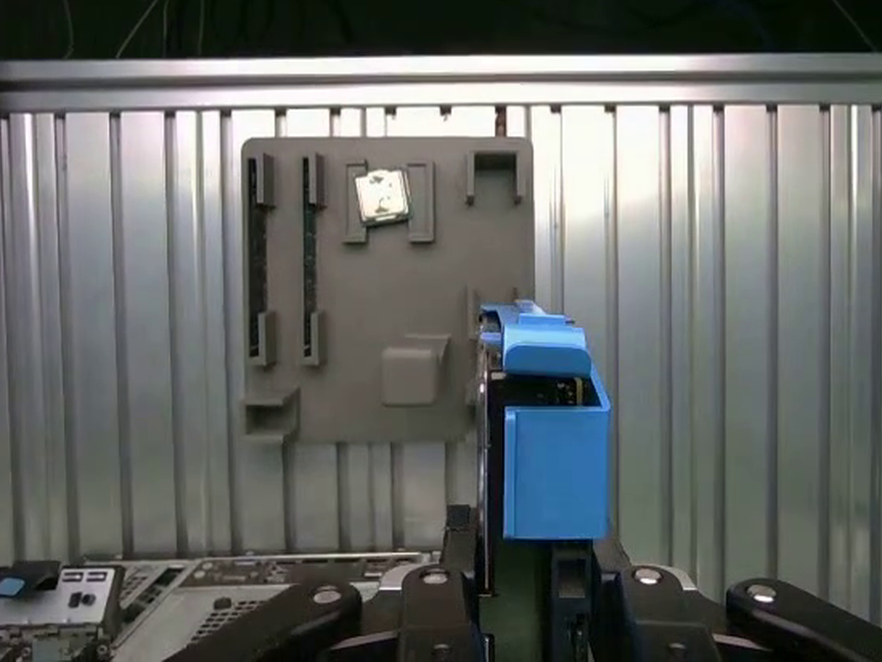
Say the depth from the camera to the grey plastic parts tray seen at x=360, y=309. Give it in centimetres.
45.0 cm.
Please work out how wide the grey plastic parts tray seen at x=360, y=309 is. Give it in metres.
0.197 m.
